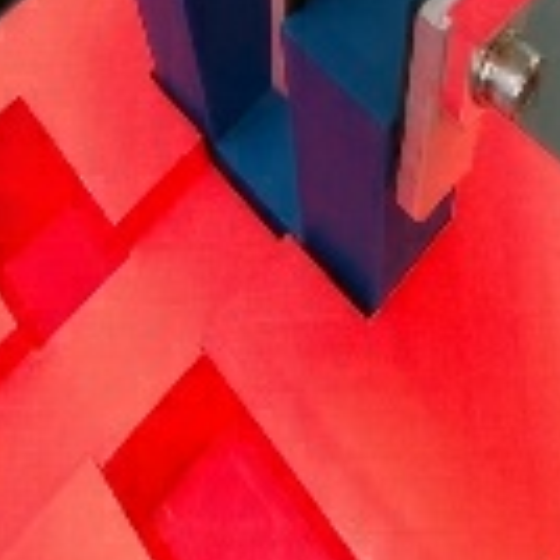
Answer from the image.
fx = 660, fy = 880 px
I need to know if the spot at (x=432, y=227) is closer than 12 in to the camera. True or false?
True.
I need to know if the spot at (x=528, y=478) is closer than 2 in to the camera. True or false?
False.
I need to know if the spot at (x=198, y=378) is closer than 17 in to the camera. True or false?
True.
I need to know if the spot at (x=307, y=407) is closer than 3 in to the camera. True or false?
False.
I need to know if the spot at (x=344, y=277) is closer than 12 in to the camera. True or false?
True.
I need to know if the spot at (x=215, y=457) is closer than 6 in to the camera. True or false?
False.
